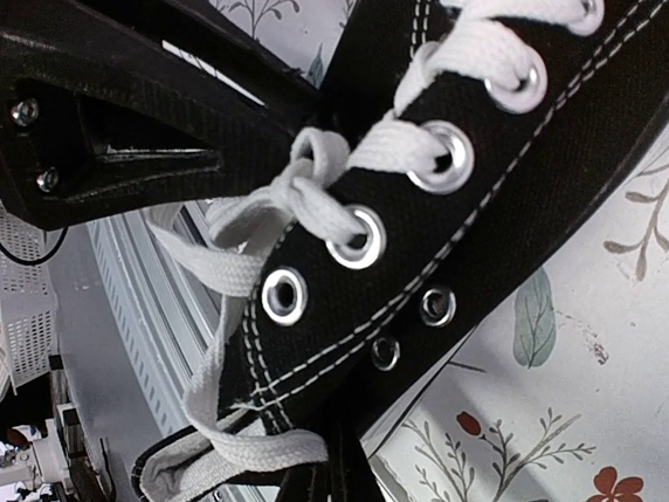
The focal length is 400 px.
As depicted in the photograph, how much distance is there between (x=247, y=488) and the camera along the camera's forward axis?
18.5 cm

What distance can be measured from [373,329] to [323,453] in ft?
0.106

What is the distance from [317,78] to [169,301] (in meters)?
0.163

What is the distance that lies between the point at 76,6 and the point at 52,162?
0.041 meters

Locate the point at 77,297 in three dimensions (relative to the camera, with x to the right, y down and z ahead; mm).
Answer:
(-317, 60, 422)

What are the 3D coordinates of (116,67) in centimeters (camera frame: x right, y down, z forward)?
(-4.2, -3.5, 6.3)

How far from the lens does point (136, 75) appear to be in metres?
0.066

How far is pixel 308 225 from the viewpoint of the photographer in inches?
2.49

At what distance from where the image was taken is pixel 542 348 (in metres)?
0.091

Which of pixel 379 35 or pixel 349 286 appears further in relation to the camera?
pixel 379 35

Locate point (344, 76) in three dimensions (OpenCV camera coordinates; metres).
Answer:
(0.003, -0.045, 0.096)

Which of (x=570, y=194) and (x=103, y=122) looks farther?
(x=103, y=122)

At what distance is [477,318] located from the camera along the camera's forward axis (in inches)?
3.08

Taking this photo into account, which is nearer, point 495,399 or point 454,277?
point 454,277

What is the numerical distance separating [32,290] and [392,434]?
0.651m

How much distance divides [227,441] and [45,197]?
79 millimetres

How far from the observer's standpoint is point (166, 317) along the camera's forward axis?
0.233m

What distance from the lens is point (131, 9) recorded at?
7.7 centimetres

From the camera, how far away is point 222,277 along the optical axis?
82 millimetres

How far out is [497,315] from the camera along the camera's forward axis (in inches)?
3.91

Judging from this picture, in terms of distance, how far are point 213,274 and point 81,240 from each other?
0.407 meters
